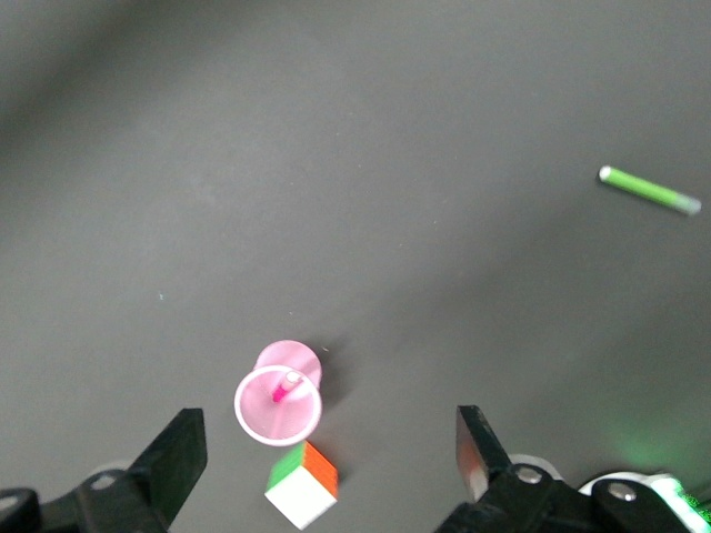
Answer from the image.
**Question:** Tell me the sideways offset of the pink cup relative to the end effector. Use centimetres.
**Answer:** 8.8 cm left

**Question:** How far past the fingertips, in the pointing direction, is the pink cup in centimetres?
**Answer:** 34.8 cm

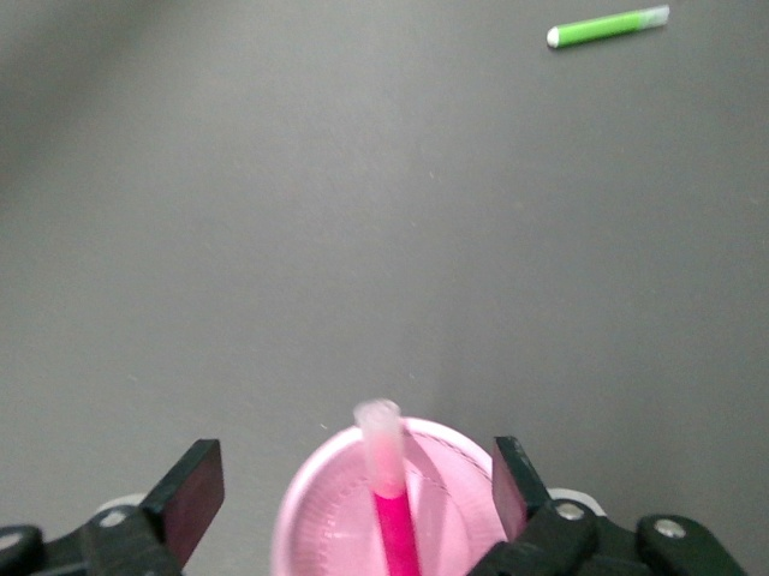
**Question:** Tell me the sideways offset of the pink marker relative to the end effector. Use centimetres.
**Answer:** 0.6 cm right

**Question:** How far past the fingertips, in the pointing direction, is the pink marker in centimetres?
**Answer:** 1.5 cm

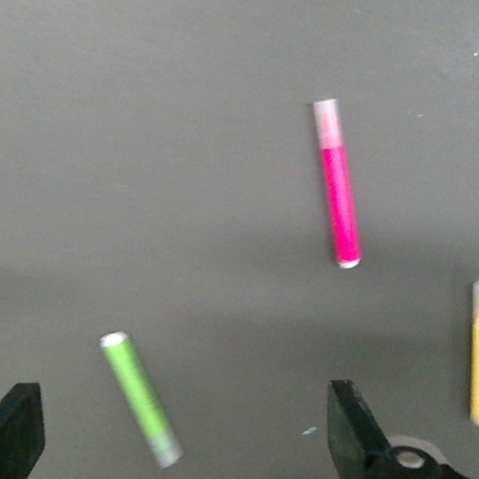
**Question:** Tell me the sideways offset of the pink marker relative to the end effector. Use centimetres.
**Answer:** 9.9 cm right

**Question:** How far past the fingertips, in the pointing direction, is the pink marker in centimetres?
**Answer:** 22.4 cm

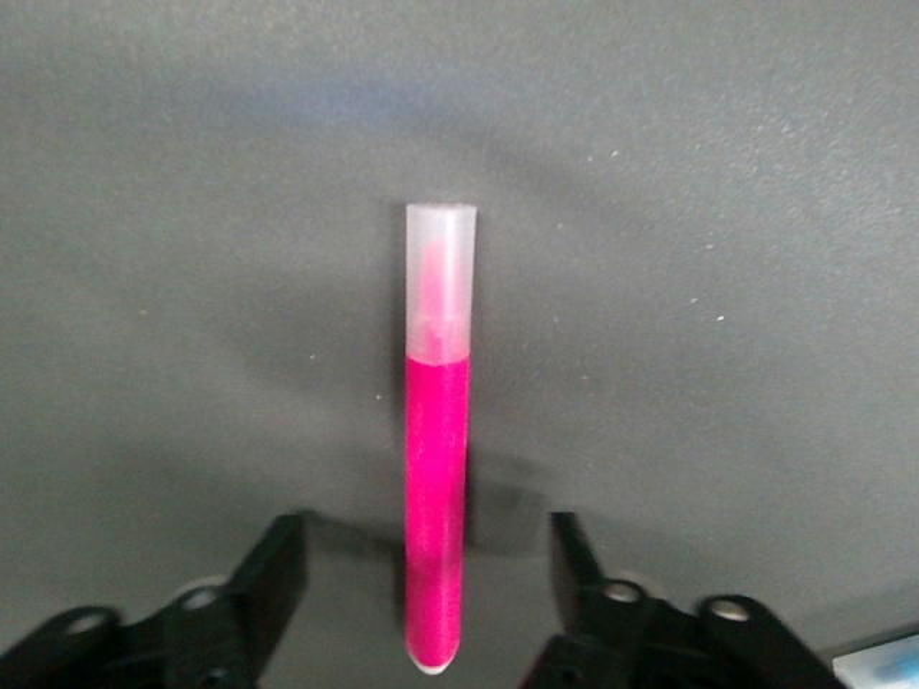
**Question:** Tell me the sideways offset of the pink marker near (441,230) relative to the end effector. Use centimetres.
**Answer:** 0.5 cm right

